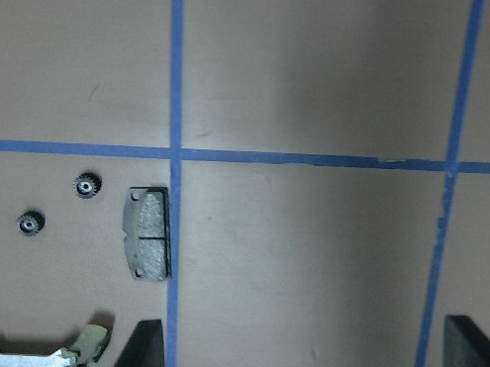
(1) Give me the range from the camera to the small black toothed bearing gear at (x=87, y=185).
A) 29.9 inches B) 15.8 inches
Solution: B) 15.8 inches
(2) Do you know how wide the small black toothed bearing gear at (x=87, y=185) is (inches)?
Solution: 0.9 inches
